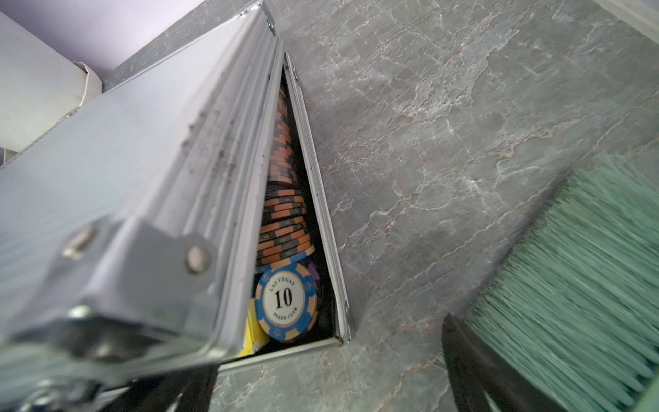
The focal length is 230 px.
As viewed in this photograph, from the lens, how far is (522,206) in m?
0.133

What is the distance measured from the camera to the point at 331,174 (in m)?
0.179

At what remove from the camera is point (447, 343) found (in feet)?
0.297

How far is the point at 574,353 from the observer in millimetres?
107

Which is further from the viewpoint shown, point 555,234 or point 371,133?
point 371,133

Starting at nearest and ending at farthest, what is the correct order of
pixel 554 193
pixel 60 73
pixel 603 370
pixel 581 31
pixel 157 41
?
pixel 603 370
pixel 554 193
pixel 581 31
pixel 60 73
pixel 157 41

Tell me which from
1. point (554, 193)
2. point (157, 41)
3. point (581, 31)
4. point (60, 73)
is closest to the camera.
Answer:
point (554, 193)

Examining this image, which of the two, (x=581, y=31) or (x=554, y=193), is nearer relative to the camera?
(x=554, y=193)

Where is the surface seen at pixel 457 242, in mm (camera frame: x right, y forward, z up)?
(76, 138, -23)

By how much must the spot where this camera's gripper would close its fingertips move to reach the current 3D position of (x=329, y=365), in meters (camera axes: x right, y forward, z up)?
(-0.001, 0.045, -0.042)

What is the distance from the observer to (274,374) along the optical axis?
5.84 inches

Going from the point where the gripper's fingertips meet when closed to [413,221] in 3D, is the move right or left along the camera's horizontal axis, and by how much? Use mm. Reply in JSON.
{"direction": "right", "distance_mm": 53}

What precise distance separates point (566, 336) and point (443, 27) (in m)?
0.207

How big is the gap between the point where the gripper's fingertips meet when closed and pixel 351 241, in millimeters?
70

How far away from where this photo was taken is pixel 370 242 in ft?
0.507

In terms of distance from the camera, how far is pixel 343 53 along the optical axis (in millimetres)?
213

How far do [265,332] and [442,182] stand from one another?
0.438 ft

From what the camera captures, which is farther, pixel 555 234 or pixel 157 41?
pixel 157 41

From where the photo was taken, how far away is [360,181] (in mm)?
170

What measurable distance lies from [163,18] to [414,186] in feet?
1.452

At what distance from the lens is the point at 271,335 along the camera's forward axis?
11.1cm

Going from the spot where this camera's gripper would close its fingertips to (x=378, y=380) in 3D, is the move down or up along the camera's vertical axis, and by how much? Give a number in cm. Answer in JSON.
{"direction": "down", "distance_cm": 4.3}

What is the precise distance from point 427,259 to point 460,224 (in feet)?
0.093

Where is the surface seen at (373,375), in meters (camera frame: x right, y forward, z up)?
(0.025, 0.131, -0.092)

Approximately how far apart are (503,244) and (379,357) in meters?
0.092

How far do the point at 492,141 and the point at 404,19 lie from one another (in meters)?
0.130

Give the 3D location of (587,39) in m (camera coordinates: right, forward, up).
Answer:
(0.166, 0.148, 0.098)
